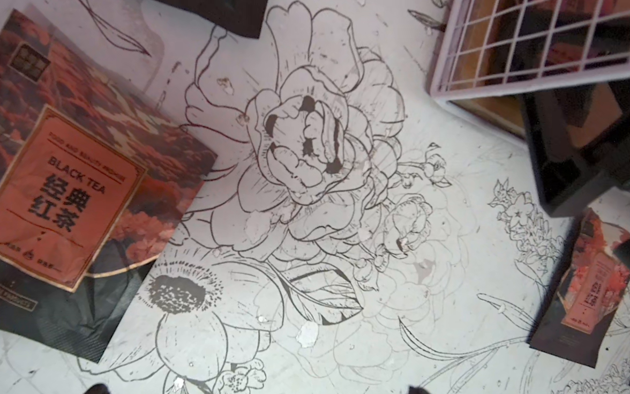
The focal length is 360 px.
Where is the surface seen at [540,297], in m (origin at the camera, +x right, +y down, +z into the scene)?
(0.139, 0.059, 0.250)

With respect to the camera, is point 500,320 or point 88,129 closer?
point 88,129

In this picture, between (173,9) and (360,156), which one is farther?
(360,156)

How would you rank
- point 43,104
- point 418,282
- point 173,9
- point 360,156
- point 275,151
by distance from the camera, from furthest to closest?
point 418,282 → point 360,156 → point 275,151 → point 173,9 → point 43,104

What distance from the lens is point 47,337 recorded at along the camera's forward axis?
0.380ft

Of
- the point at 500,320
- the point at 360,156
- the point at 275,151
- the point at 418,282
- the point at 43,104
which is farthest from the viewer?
the point at 500,320

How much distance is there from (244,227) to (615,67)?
0.428 ft

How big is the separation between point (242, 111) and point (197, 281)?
0.068 m

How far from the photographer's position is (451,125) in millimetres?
196

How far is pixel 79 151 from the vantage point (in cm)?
11.1

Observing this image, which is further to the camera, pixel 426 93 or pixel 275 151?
pixel 426 93

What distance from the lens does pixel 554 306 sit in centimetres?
25.1

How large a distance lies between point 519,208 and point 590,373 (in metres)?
0.148

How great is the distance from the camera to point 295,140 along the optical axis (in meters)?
0.157

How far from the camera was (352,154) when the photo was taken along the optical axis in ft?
0.560

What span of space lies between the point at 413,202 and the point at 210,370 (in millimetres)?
123

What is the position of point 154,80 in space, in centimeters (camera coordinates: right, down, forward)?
(-6.0, -4.0, 12.6)

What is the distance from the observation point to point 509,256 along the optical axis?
231 millimetres

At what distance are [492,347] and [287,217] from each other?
0.526ft

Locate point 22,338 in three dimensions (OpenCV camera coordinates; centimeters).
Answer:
(-10.5, 4.8, 11.5)

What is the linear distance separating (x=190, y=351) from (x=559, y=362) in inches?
9.89

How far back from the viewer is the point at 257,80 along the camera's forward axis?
0.145 metres

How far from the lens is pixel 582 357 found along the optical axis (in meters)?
0.277
